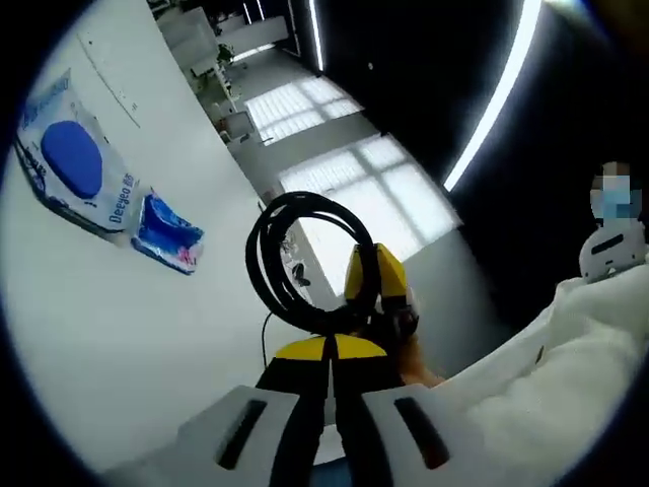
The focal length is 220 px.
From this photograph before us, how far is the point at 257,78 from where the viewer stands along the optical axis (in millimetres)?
3771

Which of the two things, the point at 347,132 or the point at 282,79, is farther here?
the point at 282,79

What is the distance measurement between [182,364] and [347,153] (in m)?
2.935

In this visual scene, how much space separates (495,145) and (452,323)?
1939 mm

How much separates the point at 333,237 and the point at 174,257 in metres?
2.135

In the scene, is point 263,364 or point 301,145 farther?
point 301,145

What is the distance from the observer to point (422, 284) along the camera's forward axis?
6.954 ft

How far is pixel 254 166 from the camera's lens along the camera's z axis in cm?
145.2

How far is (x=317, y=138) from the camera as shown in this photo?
289.0cm

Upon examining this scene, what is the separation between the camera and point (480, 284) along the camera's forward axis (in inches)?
80.59

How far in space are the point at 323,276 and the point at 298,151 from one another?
177.7 cm

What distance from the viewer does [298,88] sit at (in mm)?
3485

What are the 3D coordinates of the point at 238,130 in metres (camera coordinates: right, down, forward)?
(-1.241, -1.483, 2.409)

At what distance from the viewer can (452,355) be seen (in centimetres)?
183.4

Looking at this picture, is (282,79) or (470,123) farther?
(282,79)

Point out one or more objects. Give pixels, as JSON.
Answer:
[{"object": "coiled black cable", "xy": [294, 259]}]

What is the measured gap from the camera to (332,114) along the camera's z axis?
121.95 inches

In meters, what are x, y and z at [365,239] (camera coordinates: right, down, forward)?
(0.026, -0.001, 0.162)
